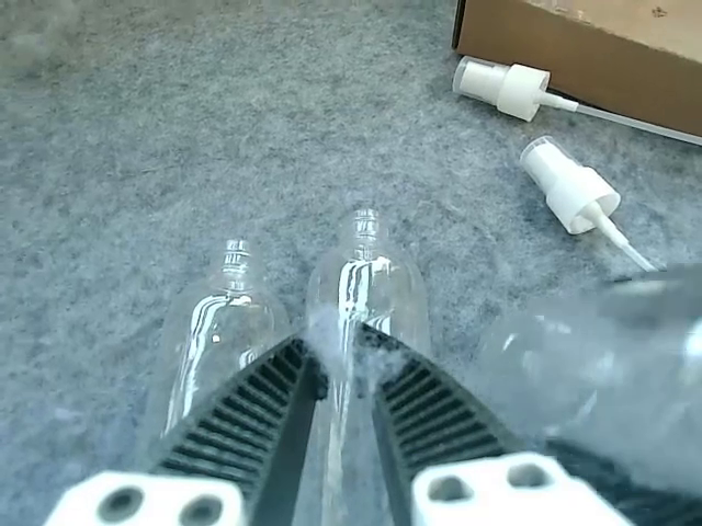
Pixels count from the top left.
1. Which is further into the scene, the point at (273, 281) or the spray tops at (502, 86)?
It would be the spray tops at (502, 86).
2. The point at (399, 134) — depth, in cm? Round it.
That's 23 cm.
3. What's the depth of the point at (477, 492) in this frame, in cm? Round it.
The point at (477, 492) sits about 7 cm away.
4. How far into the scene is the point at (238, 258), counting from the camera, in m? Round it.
Around 0.20 m.
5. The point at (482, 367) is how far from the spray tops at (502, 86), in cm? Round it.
Roughly 13 cm in a straight line.
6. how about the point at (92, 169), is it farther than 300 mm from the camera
no
